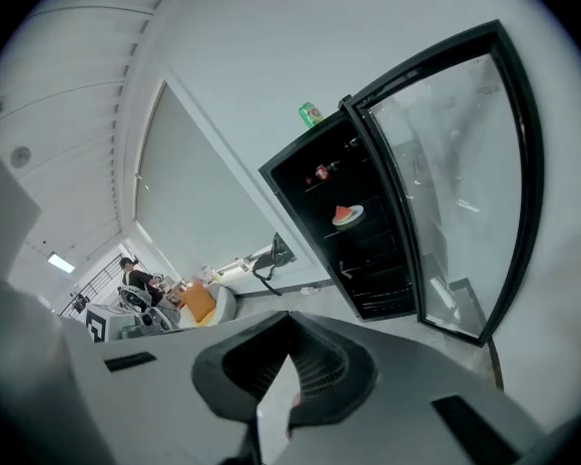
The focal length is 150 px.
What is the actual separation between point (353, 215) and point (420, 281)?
0.41m

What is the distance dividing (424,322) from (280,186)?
40.28 inches

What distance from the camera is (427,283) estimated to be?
502 millimetres

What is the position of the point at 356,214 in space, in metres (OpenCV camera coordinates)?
(0.289, -0.078, 0.633)

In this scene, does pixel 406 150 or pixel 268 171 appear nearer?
pixel 406 150

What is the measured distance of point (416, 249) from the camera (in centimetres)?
44.4

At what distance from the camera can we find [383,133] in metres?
0.32

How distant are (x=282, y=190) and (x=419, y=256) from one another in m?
0.57

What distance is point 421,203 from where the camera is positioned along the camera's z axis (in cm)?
37.5

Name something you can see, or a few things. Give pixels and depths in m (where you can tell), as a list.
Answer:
- door [462,173]
- plate [349,214]: 0.642 m

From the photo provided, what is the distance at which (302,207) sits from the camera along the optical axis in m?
0.62

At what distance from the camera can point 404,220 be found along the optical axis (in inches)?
16.26

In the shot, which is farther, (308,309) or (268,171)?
(308,309)

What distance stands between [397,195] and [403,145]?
0.464ft

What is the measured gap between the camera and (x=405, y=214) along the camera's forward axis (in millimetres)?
402

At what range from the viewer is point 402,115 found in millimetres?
266

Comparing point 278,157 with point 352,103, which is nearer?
point 352,103

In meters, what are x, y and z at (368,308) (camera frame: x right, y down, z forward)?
(0.527, 0.512, 0.891)
